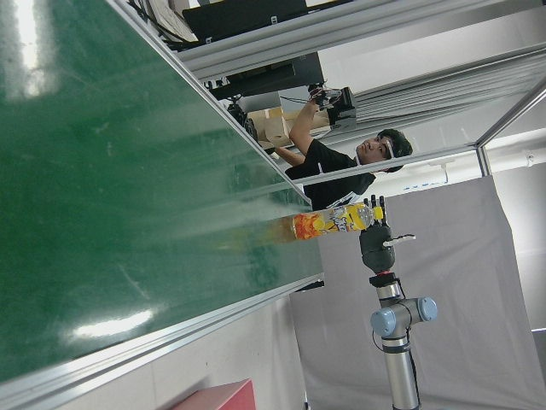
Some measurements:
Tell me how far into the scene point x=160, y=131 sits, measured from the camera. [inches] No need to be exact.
14 inches
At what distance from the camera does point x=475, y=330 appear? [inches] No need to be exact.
62 inches
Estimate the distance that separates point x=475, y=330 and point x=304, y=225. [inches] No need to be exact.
39 inches
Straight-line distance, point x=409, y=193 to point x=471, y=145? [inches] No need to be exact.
13 inches
